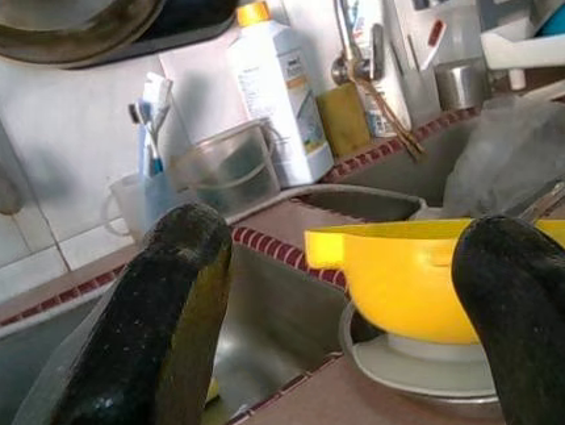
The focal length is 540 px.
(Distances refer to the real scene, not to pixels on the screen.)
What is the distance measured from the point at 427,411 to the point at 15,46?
0.52m

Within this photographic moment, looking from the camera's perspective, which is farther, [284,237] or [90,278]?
[90,278]

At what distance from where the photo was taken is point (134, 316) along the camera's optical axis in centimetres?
6.6

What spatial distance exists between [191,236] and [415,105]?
74.7cm

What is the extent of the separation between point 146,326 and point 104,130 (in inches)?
23.92

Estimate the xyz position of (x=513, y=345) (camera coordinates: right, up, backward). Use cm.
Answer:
(3.6, -2.1, -8.0)

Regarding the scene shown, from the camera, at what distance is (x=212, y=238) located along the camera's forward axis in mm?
95

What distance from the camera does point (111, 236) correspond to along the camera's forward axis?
64.2 cm

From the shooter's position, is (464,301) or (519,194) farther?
(519,194)

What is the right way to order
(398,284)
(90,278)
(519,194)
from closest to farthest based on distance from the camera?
(398,284) < (90,278) < (519,194)

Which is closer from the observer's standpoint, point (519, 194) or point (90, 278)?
point (90, 278)

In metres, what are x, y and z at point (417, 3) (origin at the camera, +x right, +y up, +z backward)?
(0.162, 0.252, -0.618)

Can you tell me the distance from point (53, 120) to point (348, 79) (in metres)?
0.40

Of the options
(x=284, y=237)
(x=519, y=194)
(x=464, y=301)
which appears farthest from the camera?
(x=519, y=194)

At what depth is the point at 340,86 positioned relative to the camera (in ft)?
2.48

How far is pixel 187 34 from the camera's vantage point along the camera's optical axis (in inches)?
25.20

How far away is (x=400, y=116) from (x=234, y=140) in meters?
0.29

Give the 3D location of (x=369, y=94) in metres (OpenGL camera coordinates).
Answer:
(0.127, 0.172, -0.759)

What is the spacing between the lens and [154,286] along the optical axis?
71mm

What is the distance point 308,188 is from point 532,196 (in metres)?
0.28

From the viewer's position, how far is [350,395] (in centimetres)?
28.4

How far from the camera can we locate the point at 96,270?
601 millimetres

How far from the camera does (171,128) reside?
2.196 feet
